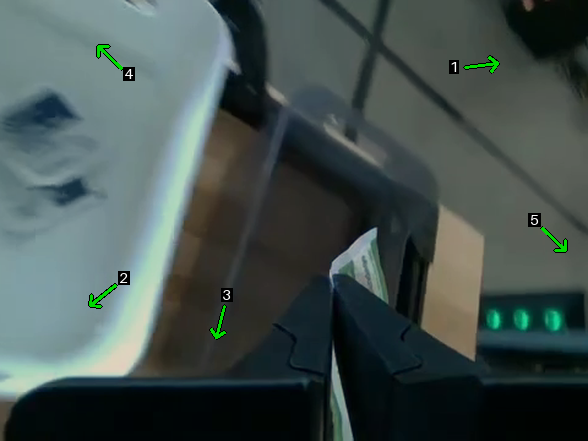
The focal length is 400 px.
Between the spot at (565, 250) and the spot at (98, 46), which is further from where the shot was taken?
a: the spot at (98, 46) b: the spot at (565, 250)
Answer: b
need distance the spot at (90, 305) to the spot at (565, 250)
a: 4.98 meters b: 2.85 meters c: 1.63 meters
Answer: b
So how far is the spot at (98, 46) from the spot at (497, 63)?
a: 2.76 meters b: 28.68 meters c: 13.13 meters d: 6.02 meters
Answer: a
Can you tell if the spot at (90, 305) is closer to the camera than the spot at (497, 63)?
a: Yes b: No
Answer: a
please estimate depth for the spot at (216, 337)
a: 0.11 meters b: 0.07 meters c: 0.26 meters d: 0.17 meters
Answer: c
